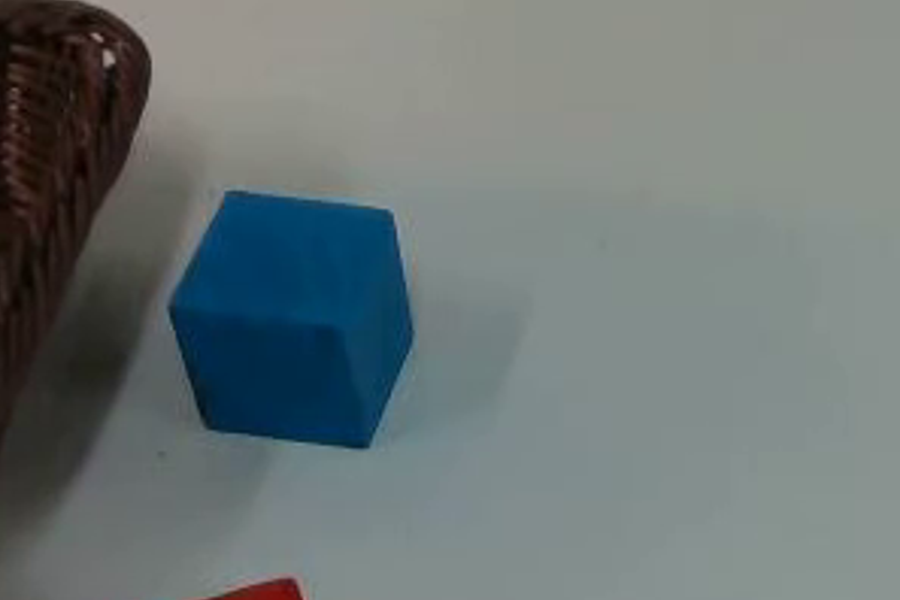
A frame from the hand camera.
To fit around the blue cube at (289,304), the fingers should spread 72 millimeters.
